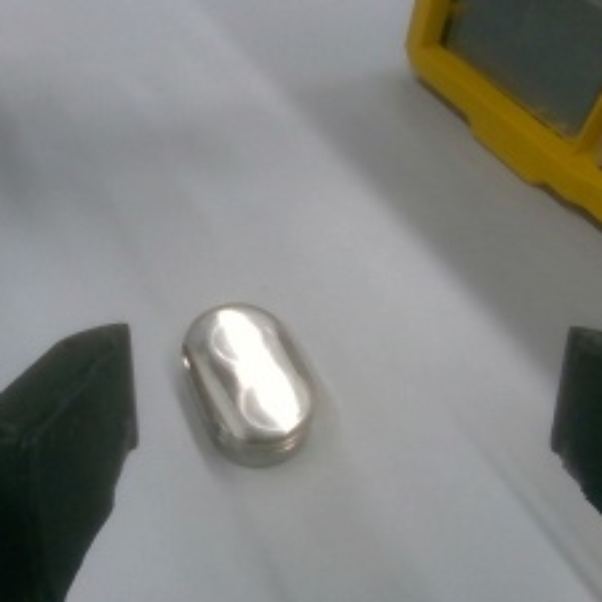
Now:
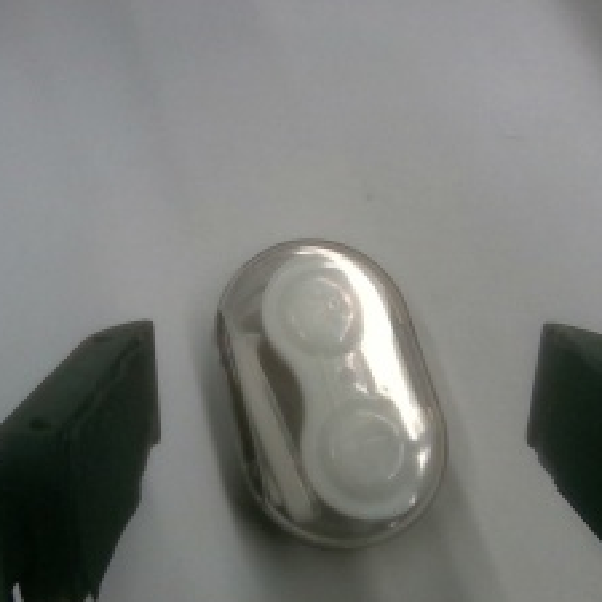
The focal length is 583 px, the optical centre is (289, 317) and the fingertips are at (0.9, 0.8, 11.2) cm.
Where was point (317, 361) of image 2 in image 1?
[241, 362]
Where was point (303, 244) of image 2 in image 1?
[228, 306]
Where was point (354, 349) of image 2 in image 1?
[262, 354]
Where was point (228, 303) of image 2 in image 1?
[188, 339]
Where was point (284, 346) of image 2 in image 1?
[222, 357]
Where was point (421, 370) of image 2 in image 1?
[301, 365]
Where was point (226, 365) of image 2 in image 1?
[191, 373]
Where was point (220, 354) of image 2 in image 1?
[188, 369]
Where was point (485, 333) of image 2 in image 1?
[341, 351]
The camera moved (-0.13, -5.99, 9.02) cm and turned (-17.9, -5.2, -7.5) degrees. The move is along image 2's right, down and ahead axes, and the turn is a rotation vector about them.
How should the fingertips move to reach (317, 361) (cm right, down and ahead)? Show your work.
In image 1: (241, 362)
Lens distortion: small
Corrected for the turn = (241, 362) rotated by (17.9, 5.2, 7.5) degrees = (300, 174)
Shift in y = 174 − 361 = -187 px
Pixels from centre = 174 − 317 = -143 px
Depth = (focal length × move down − pixels from centre × move ahead) ÷ shift = (583 × (-5.99) − (-143) × 9.02) ÷ (-187) = (-3492.17 − (-1289.86)) ÷ (-187) = -2202.31 ÷ (-187) = 11.8 cm
Right of the camera = (x − centre x) × depth ÷ focal length = (317 − 289) × 11.8 ÷ 583 = 0.6 cm
Down from the camera = (y − centre y) × depth ÷ focal length = (361 − 317) × 11.8 ÷ 583 = 0.9 cm
Offset = (right, down, depth) − fingertips = (0.6, 0.9, 11.8) − (0.9, 0.8, 11.2) = (-0.3, 0.1, 0.6) cm
Between the fingers? maybe
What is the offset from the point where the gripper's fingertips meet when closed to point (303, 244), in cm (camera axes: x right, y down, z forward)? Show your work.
In image 1: (228, 306)
Lens distortion: small
Corrected for the turn = (228, 306) rotated by (17.9, 5.2, 7.5) degrees = (294, 113)
Shift in y = 113 − 244 = -131 px
Pixels from centre = 113 − 317 = -204 px
Depth = (focal length × move down − pixels from centre × move ahead) ÷ shift = (583 × (-5.99) − (-204) × 9.02) ÷ (-131) = (-3492.17 − (-1840.08)) ÷ (-131) = -1652.09 ÷ (-131) = 12.6 cm
Right of the camera = (x − centre x) × depth ÷ focal length = (303 − 289) × 12.6 ÷ 583 = 0.3 cm
Down from the camera = (y − centre y) × depth ÷ focal length = (244 − 317) × 12.6 ÷ 583 = -1.6 cm
Offset = (right, down, depth) − fingertips = (0.3, -1.6, 12.6) − (0.9, 0.8, 11.2) = (-0.6, -2.4, 1.4) cm
Between the fingers? no
